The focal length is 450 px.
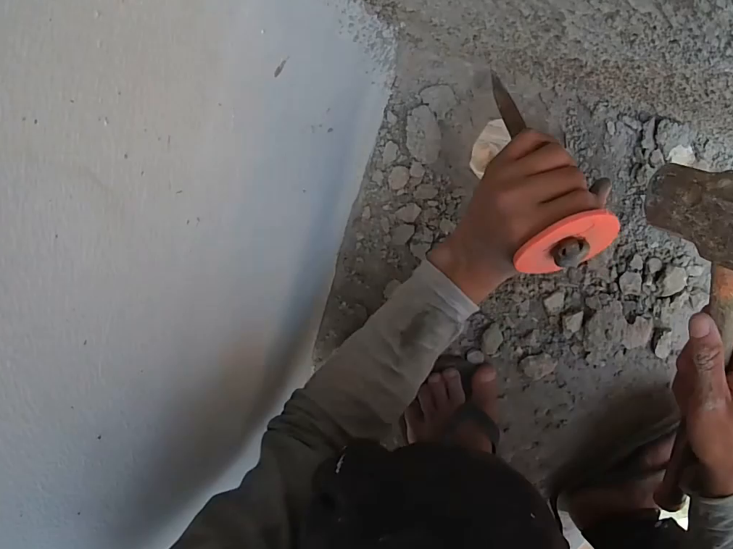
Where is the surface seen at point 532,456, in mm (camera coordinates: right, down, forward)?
(204, 240, 513)

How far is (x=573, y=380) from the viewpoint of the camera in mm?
476

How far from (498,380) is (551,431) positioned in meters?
0.106

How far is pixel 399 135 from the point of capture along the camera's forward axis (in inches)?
16.54

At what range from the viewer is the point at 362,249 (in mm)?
473

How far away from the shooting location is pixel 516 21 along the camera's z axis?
220 millimetres

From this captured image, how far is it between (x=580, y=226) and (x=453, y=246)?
110mm

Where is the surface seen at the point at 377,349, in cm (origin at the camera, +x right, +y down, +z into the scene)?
(0.8, 6.1, 36.1)

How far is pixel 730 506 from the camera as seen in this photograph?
208mm

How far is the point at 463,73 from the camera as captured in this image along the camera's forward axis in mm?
392

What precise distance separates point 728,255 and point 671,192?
0.051 metres

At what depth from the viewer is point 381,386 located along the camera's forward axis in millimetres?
352

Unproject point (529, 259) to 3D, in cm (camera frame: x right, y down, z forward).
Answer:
(10.7, -0.9, 28.3)

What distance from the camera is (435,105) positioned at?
41.0cm

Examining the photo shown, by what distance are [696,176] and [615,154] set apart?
0.201m

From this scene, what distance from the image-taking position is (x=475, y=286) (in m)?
0.343

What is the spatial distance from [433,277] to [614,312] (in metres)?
0.228

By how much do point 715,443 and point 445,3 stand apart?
0.334 metres

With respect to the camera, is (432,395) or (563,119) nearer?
(563,119)
